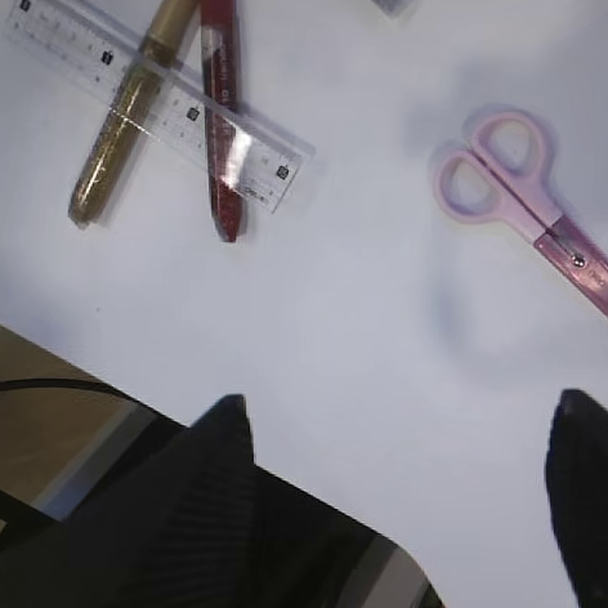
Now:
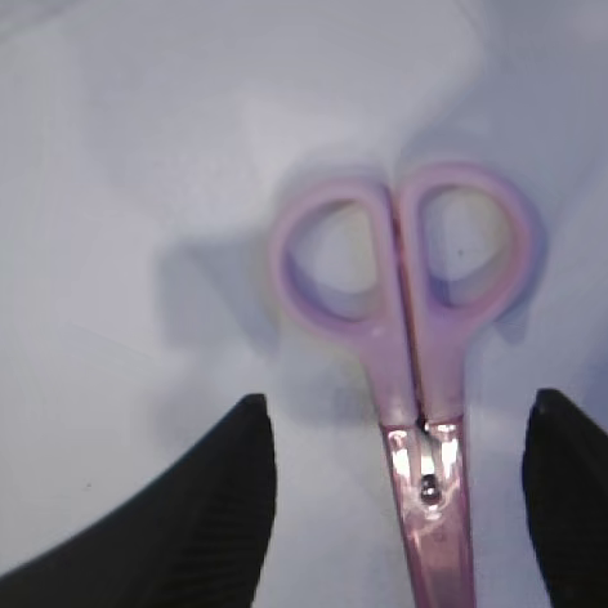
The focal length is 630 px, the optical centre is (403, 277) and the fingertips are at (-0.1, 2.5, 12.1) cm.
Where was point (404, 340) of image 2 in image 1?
[516, 195]
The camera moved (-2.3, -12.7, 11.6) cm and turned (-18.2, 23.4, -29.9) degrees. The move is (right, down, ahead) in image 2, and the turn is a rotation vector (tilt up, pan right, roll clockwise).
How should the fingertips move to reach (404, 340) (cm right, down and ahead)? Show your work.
In image 1: (516, 195)
Lens distortion: small
With the camera's turn undone = (516, 195) rotated by (18.2, -23.4, 29.9) degrees = (348, -11)
Shift in y = -11 - 340 = -351 px
Pixels from centre = -11 - 277 = -288 px
Depth = (focal length * move down - pixels from centre * move ahead) / shift = (630 * (-12.7) - (-288) * 11.6) / (-351) = (-8001 - (-3340.8)) / (-351) = -4660.2 / (-351) = 13.3 cm
Right of the camera = (x - centre x) * depth / focal length = (404 - 403) * 13.3 / 630 = 0.0 cm
Down from the camera = (y - centre y) * depth / focal length = (340 - 277) * 13.3 / 630 = 1.3 cm
Offset = (right, down, depth) - fingertips = (0.0, 1.3, 13.3) - (-0.1, 2.5, 12.1) = (0.1, -1.2, 1.2) cm
If I closed now, would that point be between the fingertips? no
